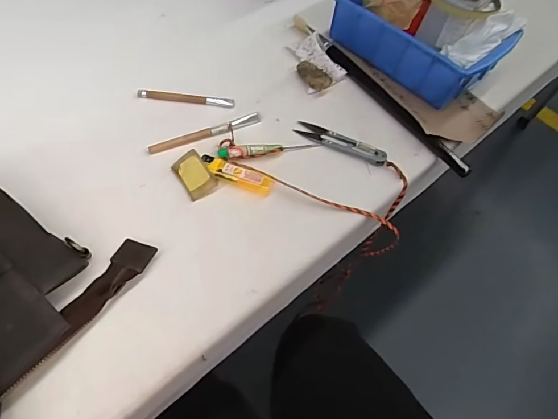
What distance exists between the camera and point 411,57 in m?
0.498

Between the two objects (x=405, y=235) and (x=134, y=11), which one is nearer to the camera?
(x=134, y=11)

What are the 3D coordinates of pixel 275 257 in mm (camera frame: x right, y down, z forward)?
(-4, 44, 397)

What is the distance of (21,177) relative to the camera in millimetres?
389

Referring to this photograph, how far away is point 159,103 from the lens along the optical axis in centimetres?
46.5

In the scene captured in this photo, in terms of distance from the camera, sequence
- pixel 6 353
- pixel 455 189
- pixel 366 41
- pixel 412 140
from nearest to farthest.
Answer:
pixel 6 353
pixel 412 140
pixel 366 41
pixel 455 189

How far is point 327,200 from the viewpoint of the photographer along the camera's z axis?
421 mm

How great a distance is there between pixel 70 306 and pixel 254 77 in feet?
1.069

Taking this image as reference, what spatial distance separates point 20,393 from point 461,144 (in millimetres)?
496

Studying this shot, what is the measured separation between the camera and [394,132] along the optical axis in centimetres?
48.3

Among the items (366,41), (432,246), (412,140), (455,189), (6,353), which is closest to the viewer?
(6,353)

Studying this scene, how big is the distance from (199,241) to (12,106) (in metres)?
0.276

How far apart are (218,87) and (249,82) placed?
0.038m

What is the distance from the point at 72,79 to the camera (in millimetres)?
477

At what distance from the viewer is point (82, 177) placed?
0.404 meters

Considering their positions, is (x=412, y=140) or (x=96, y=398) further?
(x=412, y=140)

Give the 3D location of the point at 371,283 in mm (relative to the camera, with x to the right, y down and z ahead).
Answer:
(410, 328, 1940)

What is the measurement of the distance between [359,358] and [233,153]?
0.372 meters

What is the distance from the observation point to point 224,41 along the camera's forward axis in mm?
534

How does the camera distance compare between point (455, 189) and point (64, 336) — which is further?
point (455, 189)

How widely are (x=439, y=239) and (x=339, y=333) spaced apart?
1.059 m

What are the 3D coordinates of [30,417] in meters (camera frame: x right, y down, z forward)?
(-0.181, 0.151, 0.299)

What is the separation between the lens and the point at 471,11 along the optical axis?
494mm
